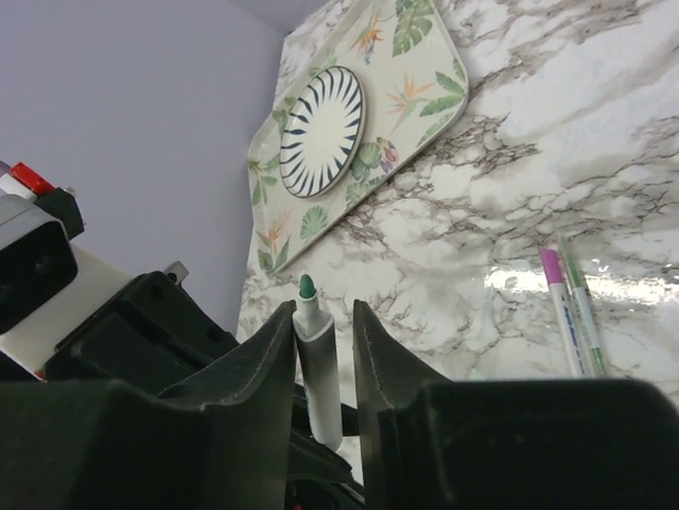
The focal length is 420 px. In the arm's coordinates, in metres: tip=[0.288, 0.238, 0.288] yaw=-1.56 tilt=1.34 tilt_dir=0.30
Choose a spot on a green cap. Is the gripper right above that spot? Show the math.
Green cap: at (308, 291)
Spot straight below the gripper: (611, 353)
Error right in the image: about 0.015 m, after correcting for the viewing angle (in raw pixels, the point is left of the landing spot)
Error up in the image: about 0.002 m
Image right, in the arm's axes = (cos(yaw), sin(yaw)) = (cos(-1.56), sin(-1.56)) = (0.011, -1.000)
Image up, in the arm's axes = (-sin(yaw), cos(yaw)) = (1.000, 0.011)
Move = error right * image right + error up * image up = 0.015 * (0.011, -1.000) + 0.002 * (1.000, 0.011) = (0.002, -0.015) m
Target = tip + move = (0.288, 0.238) + (0.002, -0.015) = (0.290, 0.223) m
Length of the move = sqrt(0.002^2 + (-0.015)^2) = 0.015 m
Lined up (within 0.02 m)? 0.015 < 0.02, so yes
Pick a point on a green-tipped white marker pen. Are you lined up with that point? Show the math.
Green-tipped white marker pen: at (314, 324)
Spot straight below the gripper: (611, 353)
Error right in the image: about 0.012 m, after correcting for the viewing angle (in raw pixels, the point is left of the landing spot)
Error up in the image: about -0.007 m, after correcting for the viewing angle (in raw pixels, the point is above the landing spot)
Image right, in the arm's axes = (cos(yaw), sin(yaw)) = (cos(-1.56), sin(-1.56)) = (0.011, -1.000)
Image up, in the arm's axes = (-sin(yaw), cos(yaw)) = (1.000, 0.011)
Move = error right * image right + error up * image up = 0.012 * (0.011, -1.000) + (-0.007) * (1.000, 0.011) = (-0.007, -0.012) m
Target = tip + move = (0.288, 0.238) + (-0.007, -0.012) = (0.281, 0.226) m
Length of the move = sqrt((-0.007)^2 + (-0.012)^2) = 0.014 m
Lined up (within 0.02 m)? 0.014 < 0.02, so yes
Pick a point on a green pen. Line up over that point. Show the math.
Green pen: at (578, 291)
Spot straight below the gripper: (611, 353)
Error right in the image: about -0.011 m
Error up in the image: about 0.049 m
Image right, in the arm's axes = (cos(yaw), sin(yaw)) = (cos(-1.56), sin(-1.56)) = (0.011, -1.000)
Image up, in the arm's axes = (-sin(yaw), cos(yaw)) = (1.000, 0.011)
Move = error right * image right + error up * image up = -0.011 * (0.011, -1.000) + 0.049 * (1.000, 0.011) = (0.049, 0.012) m
Target = tip + move = (0.288, 0.238) + (0.049, 0.012) = (0.337, 0.250) m
Length of the move = sqrt(0.049^2 + 0.012^2) = 0.050 m
Lined up to begin with (within 0.02 m)? 0.050 >= 0.02, so no
